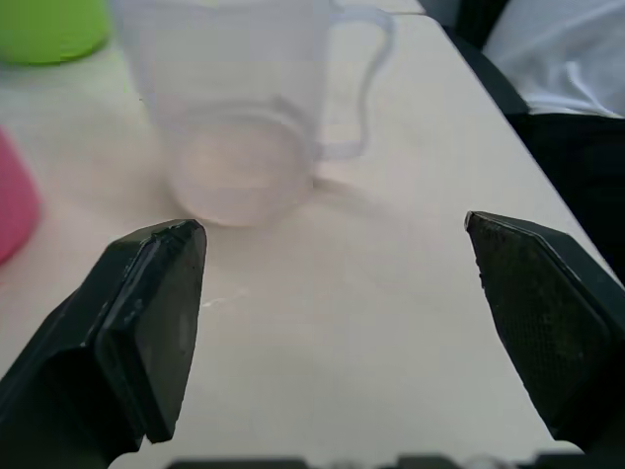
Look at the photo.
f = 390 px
Give me the depth of the spot at [546, 417]. Use a full sentence. The distance between the lens and the spot at [546, 417] is 2.6 inches.
How far into the scene is the spot at [532, 358], counting from the camera? Use a full sentence. The spot at [532, 358] appears at a camera distance of 2.8 inches.
What's the distance from my viewpoint to the spot at [180, 394]? Use a full sentence. The distance from the camera to the spot at [180, 394] is 2.9 inches.
